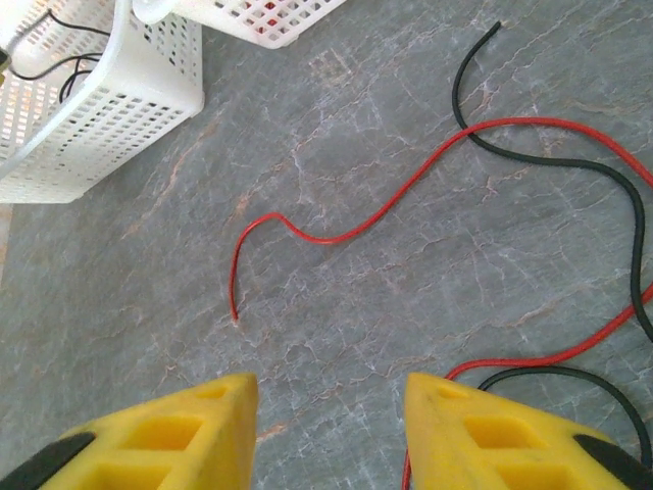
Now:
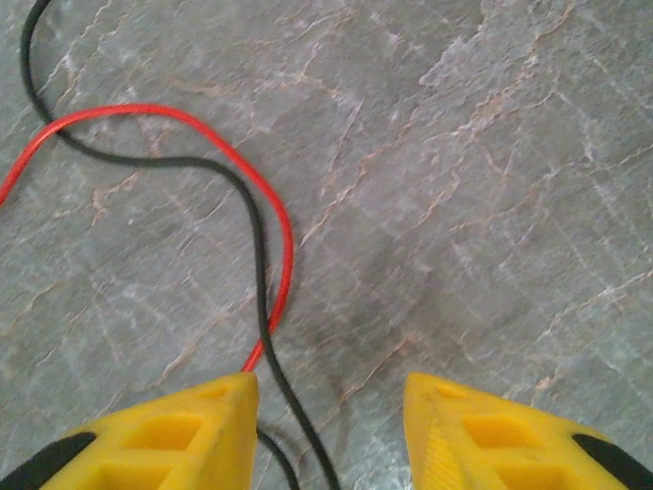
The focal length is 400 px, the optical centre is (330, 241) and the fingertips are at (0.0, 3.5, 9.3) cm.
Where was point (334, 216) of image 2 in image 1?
out of view
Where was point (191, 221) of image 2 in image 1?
[571, 208]
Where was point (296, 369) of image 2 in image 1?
out of view
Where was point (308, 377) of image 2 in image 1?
out of view
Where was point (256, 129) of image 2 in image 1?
[651, 143]
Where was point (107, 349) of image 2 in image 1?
[476, 291]
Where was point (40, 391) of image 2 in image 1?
[417, 308]
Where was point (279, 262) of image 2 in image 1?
out of view
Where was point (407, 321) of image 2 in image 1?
out of view
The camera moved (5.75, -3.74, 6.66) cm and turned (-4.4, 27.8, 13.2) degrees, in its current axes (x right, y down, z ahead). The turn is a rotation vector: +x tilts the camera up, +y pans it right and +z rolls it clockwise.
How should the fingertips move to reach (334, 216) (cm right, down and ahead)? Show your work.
Match in image 1: out of view, so can't triangulate
Depth by eye ≈ 13.8 cm
Right of the camera = (x − centre x) × depth / focal length = (334 − 330) × 13.8 / 400 = 0.1 cm
Down from the camera = (y − centre y) × depth / focal length = (216 − 241) × 13.8 / 400 = -0.9 cm
Offset = (right, down, depth) − fingertips = (0.1, -0.9, 13.8) − (0.0, 3.5, 9.3) = (0.1, -4.4, 4.5) cm
Is that point where the fingertips would close? no
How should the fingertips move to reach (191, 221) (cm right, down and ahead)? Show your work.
Match in image 1: (571, 208)
Lens distortion: small
With the camera's turn undone = (571, 208) rotated by (4.4, -27.8, -13.2) degrees = (341, 157)
Parallax in x = 341 − 191 = 150 px
Pixels from centre = 341 − 330 = 11 px
Depth = (focal length × move right − pixels from centre × move ahead) / parallax = (400 × 5.75 − 11 × 6.66) / 150 = (2300 − 73.26) / 150 = 2226.74 / 150 = 14.8 cm
Right of the camera = (x − centre x) × depth / focal length = (191 − 330) × 14.8 / 400 = -5.1 cm
Down from the camera = (y − centre y) × depth / focal length = (221 − 241) × 14.8 / 400 = -0.7 cm
Offset = (right, down, depth) − fingertips = (-5.1, -0.7, 14.8) − (0.0, 3.5, 9.3) = (-5.1, -4.2, 5.5) cm
Is that point where the fingertips would close? no
